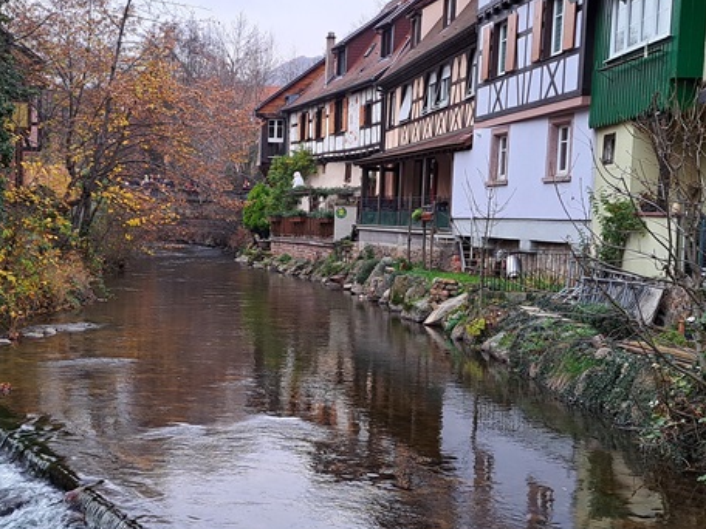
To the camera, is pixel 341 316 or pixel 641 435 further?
pixel 341 316

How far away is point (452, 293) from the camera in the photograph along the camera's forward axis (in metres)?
23.1

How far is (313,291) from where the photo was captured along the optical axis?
101 ft

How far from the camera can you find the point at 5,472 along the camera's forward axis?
32.5ft

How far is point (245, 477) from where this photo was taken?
9.83 metres

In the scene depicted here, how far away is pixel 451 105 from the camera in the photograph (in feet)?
102

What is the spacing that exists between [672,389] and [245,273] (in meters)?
29.7

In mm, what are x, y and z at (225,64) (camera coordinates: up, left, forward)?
(15588, 10050, 77056)

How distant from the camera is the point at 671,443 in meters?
11.0

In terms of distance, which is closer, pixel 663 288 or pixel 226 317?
pixel 663 288

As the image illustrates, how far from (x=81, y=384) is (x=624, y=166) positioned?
11672 mm

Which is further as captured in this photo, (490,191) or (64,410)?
(490,191)

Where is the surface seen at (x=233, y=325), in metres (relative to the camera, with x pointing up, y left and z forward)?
(-1.35, 2.66, 21.61)

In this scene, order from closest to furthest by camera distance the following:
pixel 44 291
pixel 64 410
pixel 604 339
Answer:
pixel 64 410 → pixel 604 339 → pixel 44 291

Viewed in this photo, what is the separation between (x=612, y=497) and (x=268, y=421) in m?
4.36

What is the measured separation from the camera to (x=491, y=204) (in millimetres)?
24209

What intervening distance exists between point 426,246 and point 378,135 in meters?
12.7

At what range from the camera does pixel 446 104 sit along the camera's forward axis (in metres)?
31.8

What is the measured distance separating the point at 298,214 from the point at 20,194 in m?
25.0

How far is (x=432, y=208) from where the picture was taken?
3164cm

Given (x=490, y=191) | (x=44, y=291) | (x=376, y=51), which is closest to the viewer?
(x=44, y=291)

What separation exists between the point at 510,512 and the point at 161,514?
124 inches

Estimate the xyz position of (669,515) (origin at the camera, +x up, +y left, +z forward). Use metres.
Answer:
(-2.29, -2.84, 9.32)
